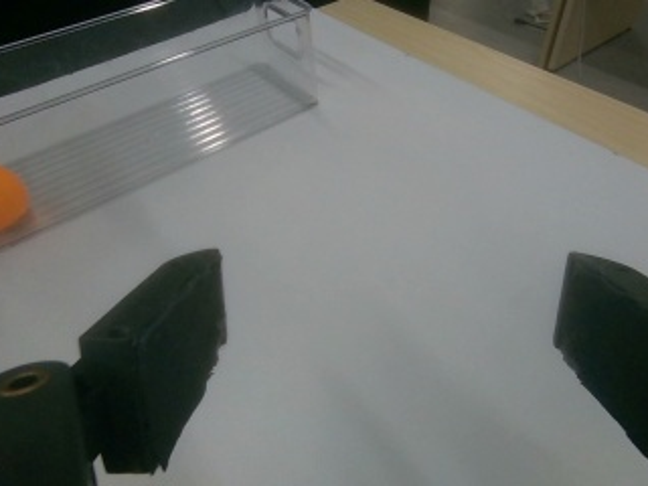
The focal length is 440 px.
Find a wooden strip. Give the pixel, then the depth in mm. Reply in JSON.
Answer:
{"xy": [568, 100], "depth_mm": 357}

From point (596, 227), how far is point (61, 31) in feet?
1.204

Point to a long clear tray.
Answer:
[154,120]

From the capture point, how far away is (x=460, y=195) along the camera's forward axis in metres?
0.269

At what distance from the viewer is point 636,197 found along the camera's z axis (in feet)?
0.833

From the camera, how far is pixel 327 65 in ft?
1.285

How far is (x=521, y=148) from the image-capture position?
0.294 metres

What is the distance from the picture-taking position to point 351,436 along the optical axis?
183mm

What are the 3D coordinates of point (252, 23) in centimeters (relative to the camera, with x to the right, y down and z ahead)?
(-5.9, -18.3, 37.0)

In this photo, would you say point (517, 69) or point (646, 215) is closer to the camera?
point (646, 215)

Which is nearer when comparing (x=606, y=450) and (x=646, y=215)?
(x=606, y=450)

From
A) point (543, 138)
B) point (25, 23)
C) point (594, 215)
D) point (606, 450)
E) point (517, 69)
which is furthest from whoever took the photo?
point (25, 23)

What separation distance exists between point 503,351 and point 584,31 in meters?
1.779

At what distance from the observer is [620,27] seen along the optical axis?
1688mm

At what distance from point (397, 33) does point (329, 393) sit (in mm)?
409

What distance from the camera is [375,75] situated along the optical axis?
37.5 cm

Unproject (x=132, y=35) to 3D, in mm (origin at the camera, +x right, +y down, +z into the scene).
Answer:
(-141, -154, 332)

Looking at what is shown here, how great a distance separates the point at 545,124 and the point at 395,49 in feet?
0.536

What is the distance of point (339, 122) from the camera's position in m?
0.332
